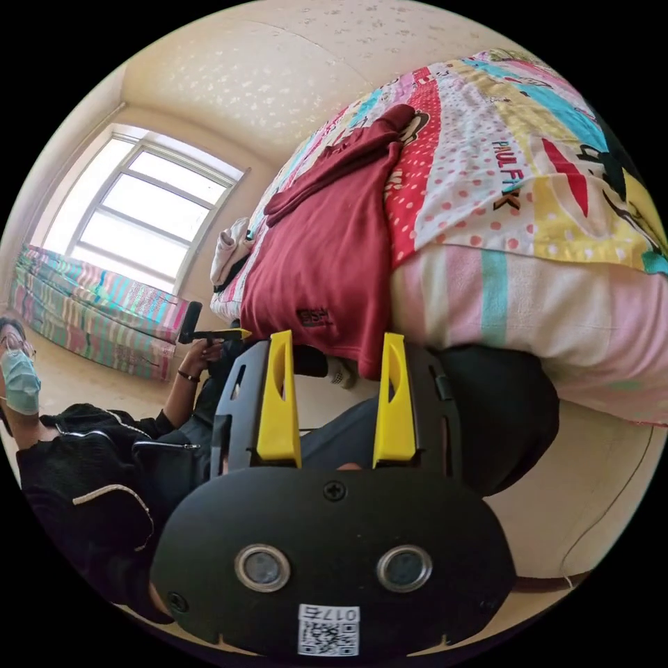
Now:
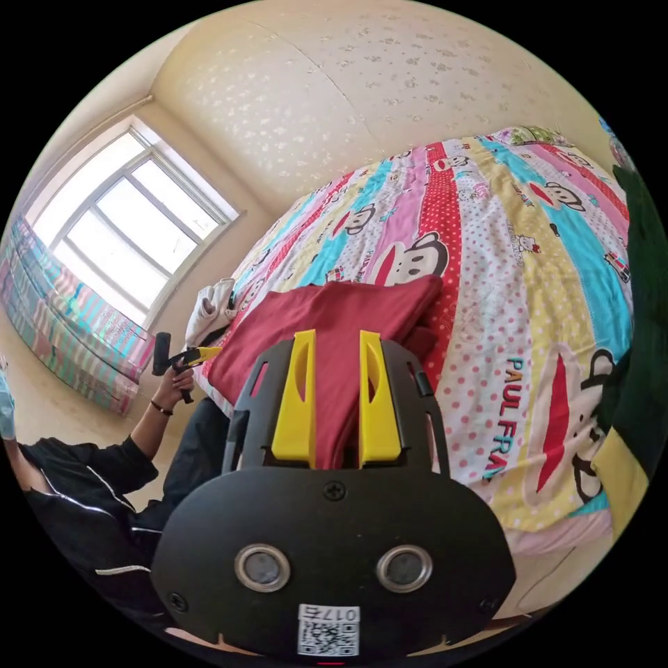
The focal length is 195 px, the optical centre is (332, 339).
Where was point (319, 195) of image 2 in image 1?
[318, 133]
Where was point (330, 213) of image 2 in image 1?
[329, 139]
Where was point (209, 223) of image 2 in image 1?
[216, 188]
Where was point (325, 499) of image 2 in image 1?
on the gripper
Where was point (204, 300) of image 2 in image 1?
[222, 234]
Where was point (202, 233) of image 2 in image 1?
[212, 198]
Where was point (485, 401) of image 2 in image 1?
[480, 165]
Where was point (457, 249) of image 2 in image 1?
[437, 112]
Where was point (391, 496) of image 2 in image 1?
on the gripper
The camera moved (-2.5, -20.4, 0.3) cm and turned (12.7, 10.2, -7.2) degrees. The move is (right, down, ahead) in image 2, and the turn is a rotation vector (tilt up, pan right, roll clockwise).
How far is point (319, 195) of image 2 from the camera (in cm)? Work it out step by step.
In image 1: (318, 133)
Lens distortion: too large to triangulate
Estimated depth ≈ 125.2 cm
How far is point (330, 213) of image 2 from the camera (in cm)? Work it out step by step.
In image 1: (329, 139)
Lens distortion: too large to triangulate
Estimated depth ≈ 81.0 cm
